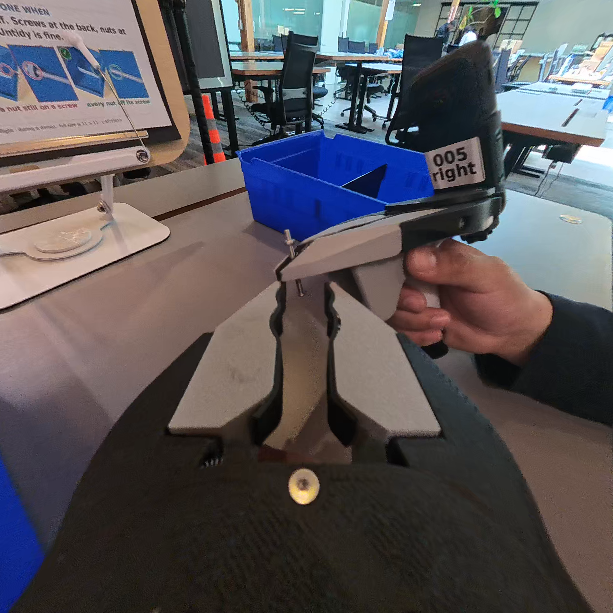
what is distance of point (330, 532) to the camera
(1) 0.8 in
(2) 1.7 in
2

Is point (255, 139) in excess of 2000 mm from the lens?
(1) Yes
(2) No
1

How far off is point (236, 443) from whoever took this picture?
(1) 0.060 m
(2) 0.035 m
1

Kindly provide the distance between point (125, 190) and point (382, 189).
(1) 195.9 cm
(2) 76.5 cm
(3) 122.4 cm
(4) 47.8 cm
4

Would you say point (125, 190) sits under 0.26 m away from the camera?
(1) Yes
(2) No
2

